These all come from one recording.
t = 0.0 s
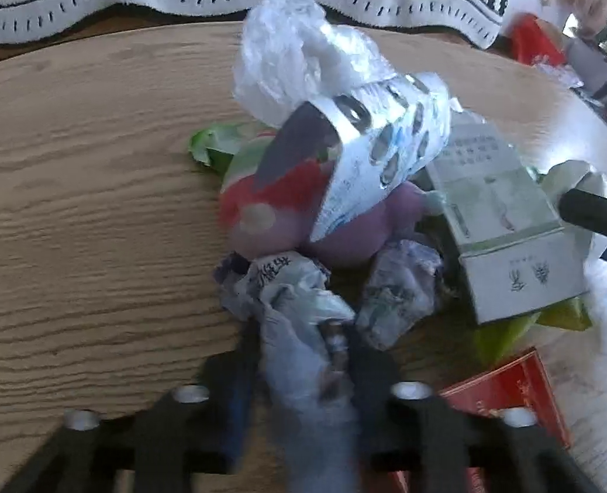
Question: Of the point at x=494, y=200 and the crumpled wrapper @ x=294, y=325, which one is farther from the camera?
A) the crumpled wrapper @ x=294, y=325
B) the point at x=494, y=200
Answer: B)

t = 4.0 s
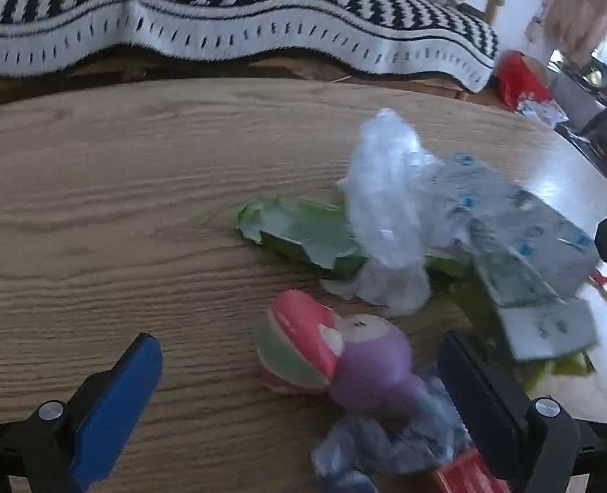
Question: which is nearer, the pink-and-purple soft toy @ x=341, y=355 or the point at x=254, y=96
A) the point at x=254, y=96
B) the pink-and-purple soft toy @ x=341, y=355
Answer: B)

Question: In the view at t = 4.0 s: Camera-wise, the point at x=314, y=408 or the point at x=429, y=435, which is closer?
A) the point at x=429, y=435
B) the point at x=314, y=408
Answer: A)

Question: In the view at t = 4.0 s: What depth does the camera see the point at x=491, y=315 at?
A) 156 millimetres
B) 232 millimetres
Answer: A)

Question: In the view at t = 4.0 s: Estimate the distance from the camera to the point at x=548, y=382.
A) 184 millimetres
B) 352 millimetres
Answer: A)

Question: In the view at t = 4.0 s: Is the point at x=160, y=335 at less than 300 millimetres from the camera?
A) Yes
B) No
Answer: A)

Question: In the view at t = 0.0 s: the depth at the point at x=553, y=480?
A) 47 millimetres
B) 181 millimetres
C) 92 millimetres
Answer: A)

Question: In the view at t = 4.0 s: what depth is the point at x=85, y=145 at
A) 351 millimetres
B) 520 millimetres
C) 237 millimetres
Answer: C)

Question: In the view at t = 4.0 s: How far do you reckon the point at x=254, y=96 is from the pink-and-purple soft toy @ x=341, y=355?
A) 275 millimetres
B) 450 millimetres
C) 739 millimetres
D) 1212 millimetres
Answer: A)

